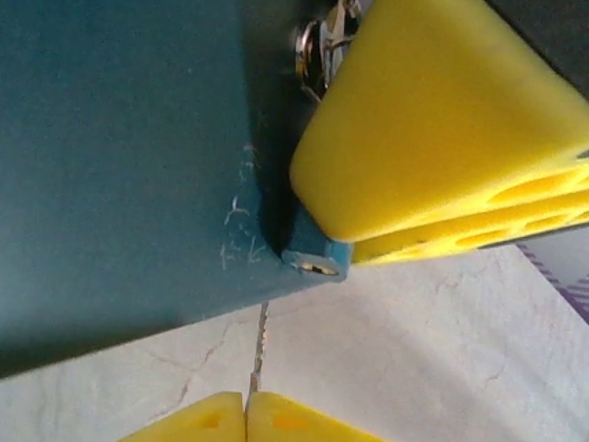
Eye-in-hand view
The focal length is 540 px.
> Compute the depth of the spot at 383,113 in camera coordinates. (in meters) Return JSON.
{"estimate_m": 0.074}
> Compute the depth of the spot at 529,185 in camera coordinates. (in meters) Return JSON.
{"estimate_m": 0.076}
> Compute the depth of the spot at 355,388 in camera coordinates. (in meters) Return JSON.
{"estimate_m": 0.272}
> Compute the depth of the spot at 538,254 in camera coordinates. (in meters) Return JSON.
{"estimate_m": 0.634}
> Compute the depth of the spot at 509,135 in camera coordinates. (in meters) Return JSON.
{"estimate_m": 0.065}
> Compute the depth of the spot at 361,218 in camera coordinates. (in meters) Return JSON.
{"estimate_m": 0.079}
